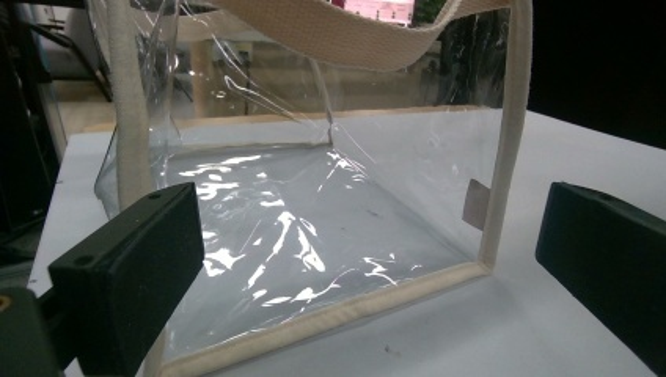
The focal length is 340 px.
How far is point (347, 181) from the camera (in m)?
0.327
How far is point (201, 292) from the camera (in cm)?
18.6
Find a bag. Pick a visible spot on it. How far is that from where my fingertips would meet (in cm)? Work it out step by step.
Where the fingertips would meet: at (364, 208), depth ~ 11.2 cm
Bag: at (341, 139), depth ~ 43.7 cm
Forward = object depth - fingertip depth = 43.7 - 11.2 = 32.5 cm
Right of the fingertips ~ 0.2 cm
Down from the fingertips ~ -6.9 cm
Straight-line distance = sqrt(forward**2 + right**2 + down**2) = sqrt(32.5**2 + 0.2**2 + (-6.9)**2) = 33.2 cm
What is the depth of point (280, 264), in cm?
21.2
